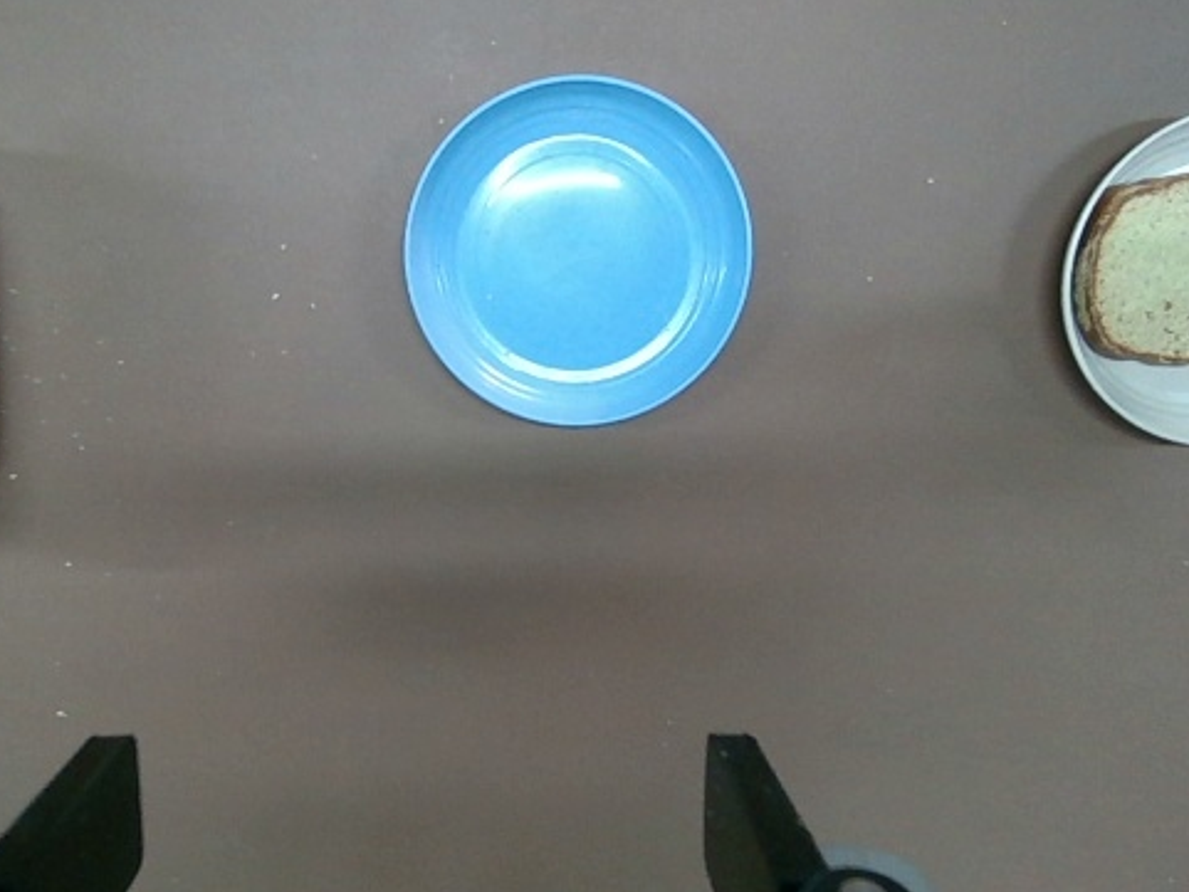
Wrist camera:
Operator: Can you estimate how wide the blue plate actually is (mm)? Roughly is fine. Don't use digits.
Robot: one hundred ninety-nine millimetres
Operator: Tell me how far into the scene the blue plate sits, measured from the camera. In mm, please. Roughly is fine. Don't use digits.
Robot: five hundred sixty-five millimetres
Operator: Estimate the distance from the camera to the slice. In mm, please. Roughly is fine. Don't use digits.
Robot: five hundred fifty-four millimetres
